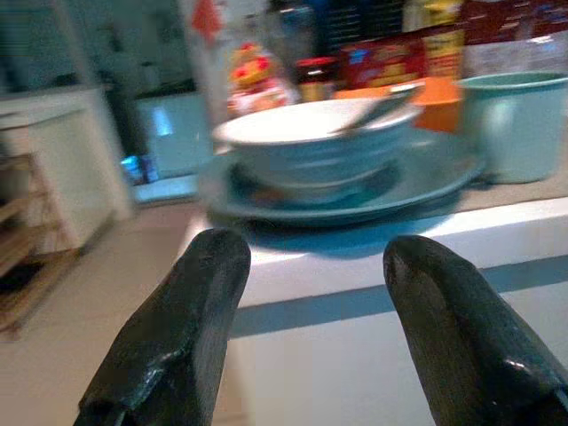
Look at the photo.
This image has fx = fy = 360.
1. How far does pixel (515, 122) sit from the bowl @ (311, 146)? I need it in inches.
About 6.6 in.
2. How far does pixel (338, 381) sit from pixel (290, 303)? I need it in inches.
About 3.9 in.
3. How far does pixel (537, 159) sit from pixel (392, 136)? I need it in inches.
About 5.4 in.
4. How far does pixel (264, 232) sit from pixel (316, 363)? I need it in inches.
About 4.8 in.
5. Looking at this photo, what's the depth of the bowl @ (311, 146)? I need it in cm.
It's 21.8 cm away.
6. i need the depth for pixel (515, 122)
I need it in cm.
The depth is 26.9 cm.
